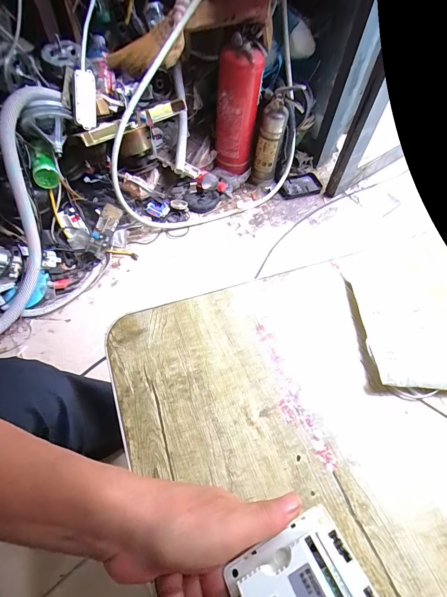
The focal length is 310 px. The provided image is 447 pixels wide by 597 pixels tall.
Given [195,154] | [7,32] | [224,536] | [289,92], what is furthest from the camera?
[195,154]

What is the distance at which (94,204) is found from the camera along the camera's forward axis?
1.045 m

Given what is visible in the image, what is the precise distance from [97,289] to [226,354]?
2.366 ft

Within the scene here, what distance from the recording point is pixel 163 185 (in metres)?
1.129

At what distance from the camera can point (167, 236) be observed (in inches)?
43.83

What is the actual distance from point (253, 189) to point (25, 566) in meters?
1.280

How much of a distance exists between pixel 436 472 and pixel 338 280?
25.1cm

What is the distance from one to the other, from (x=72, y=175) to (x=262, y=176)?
698mm

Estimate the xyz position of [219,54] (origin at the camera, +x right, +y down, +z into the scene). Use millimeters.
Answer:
(-14, -819, 1044)

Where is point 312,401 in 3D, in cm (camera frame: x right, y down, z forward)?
(10.2, 11.8, 35.4)

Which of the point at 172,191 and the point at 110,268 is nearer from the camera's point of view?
the point at 110,268

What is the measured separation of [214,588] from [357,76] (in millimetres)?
1425

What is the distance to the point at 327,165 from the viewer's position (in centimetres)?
137.8

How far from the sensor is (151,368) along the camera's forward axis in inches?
14.33

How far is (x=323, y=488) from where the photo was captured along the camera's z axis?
1.010 ft

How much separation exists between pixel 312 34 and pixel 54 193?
3.360 feet

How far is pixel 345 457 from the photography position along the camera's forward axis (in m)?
0.324

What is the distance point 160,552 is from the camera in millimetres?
189

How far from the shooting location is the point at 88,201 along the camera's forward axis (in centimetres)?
104.4

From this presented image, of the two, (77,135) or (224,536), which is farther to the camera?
(77,135)

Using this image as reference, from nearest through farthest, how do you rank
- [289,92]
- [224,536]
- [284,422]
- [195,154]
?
[224,536] → [284,422] → [289,92] → [195,154]

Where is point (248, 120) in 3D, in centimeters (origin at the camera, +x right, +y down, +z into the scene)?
(8.8, -63.3, 110.9)

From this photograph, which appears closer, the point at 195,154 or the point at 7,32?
the point at 7,32
